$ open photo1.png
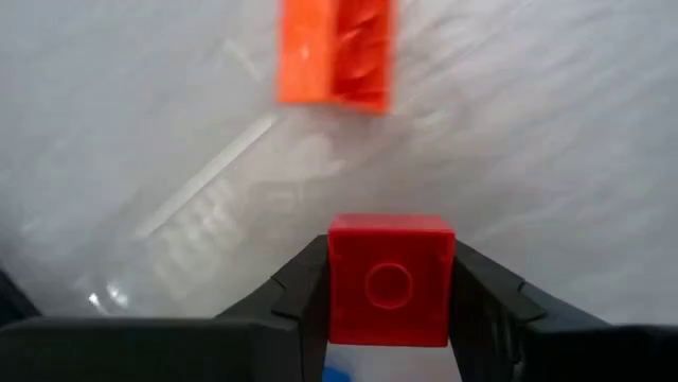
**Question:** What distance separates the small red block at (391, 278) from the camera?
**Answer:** about 0.086 meters

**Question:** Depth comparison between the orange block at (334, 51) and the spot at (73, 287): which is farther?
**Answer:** the spot at (73, 287)

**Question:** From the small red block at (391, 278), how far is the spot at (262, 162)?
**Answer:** about 0.069 meters

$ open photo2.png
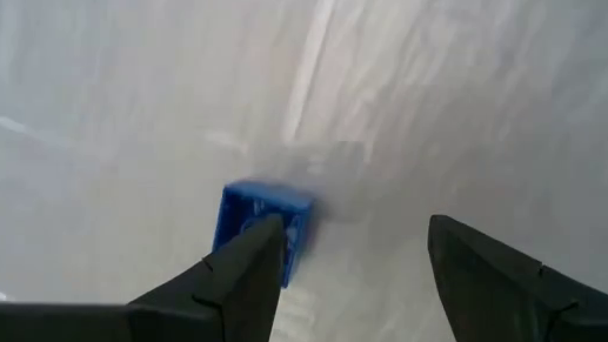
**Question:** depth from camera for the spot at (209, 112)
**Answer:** about 0.162 meters

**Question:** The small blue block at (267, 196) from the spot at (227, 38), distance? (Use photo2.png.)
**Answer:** about 0.067 meters

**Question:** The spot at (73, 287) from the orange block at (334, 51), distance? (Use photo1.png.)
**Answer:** about 0.142 meters

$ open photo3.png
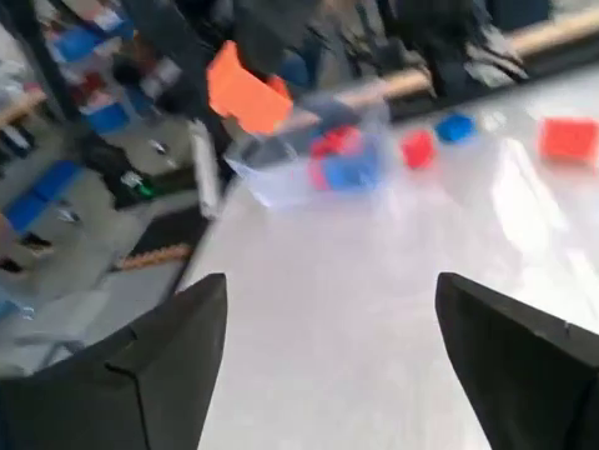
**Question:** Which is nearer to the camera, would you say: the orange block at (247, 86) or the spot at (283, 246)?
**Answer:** the orange block at (247, 86)

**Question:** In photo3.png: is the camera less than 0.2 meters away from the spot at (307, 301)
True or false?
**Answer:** false

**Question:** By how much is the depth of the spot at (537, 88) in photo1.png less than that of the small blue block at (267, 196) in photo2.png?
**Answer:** 0.023 meters

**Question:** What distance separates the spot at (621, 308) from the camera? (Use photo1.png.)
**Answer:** about 0.128 meters

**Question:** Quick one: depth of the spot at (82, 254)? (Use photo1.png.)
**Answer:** about 0.139 meters

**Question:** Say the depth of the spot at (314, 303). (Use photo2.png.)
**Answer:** about 0.163 meters

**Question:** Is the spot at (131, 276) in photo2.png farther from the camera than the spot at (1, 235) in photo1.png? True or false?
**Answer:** true

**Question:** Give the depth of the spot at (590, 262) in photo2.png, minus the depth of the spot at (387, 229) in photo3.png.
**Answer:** -0.292 meters

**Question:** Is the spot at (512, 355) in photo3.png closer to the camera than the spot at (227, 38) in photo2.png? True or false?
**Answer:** true

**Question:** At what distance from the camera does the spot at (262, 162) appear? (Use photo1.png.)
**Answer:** about 0.129 meters

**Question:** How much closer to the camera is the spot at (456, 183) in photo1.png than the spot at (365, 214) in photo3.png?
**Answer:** 0.338 meters

